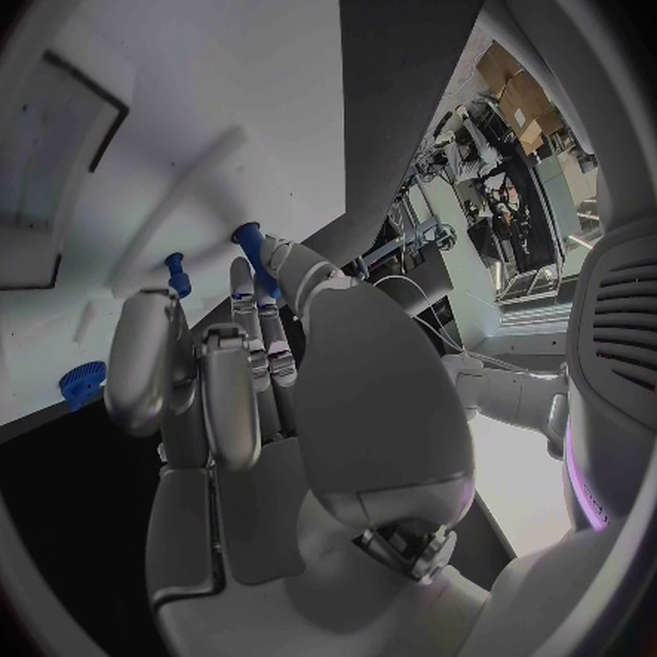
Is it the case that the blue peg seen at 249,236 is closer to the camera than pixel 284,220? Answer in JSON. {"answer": true}
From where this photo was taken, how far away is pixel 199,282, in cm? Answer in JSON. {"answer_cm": 14.6}
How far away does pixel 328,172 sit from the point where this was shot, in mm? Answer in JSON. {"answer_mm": 131}
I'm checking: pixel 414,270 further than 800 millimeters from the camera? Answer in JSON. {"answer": true}
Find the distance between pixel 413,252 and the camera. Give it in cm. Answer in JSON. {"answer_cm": 146.0}
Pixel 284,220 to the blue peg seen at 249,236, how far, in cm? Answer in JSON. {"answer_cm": 4.5}
